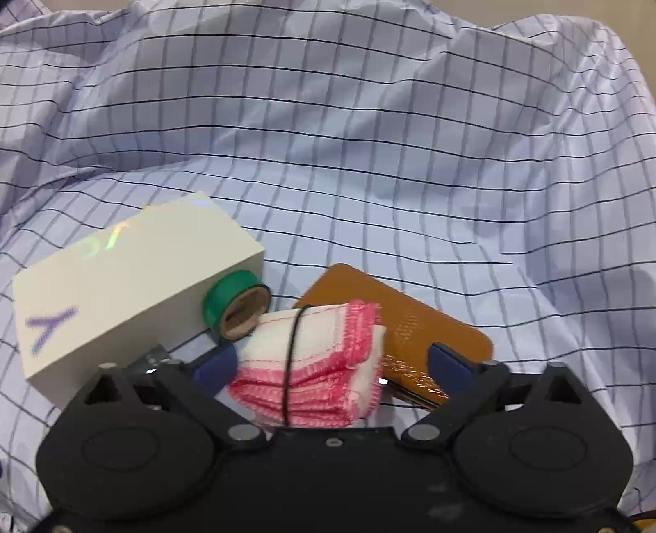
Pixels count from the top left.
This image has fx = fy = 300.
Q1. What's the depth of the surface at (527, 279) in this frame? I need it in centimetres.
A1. 28.1

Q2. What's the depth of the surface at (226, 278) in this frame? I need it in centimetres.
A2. 18.6

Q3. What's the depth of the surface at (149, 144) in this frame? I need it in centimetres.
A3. 31.3

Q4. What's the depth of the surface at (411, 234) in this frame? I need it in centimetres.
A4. 33.2

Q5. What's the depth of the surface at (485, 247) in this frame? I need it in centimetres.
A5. 33.2

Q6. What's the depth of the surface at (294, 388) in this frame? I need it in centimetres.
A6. 13.5

